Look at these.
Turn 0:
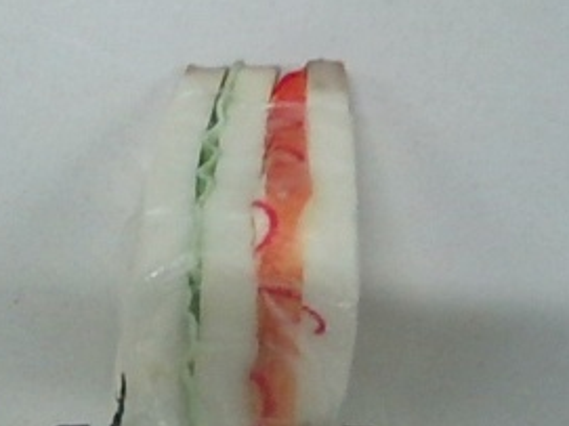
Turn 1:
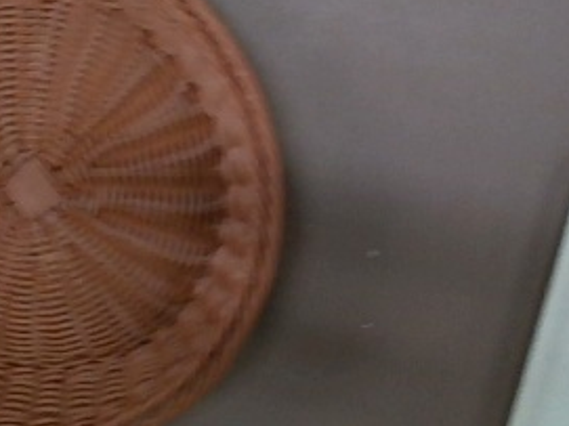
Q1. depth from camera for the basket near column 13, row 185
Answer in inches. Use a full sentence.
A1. The basket near column 13, row 185 is at a depth of 18 inches.

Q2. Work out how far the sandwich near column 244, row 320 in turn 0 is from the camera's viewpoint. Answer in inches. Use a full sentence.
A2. The distance from the camera to the sandwich near column 244, row 320 in turn 0 is 6 inches.

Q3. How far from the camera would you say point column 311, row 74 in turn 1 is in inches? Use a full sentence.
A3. The distance between the camera and point column 311, row 74 in turn 1 comes out to 18 inches.

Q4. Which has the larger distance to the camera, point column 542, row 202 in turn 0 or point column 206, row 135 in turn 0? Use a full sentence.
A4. In terms of distance to the camera, between point column 542, row 202 in turn 0 and point column 206, row 135 in turn 0 the larger belongs to point column 542, row 202 in turn 0.

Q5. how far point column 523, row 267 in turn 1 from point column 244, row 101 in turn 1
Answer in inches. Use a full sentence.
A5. The direct distance between point column 523, row 267 in turn 1 and point column 244, row 101 in turn 1 works out to 7 inches.

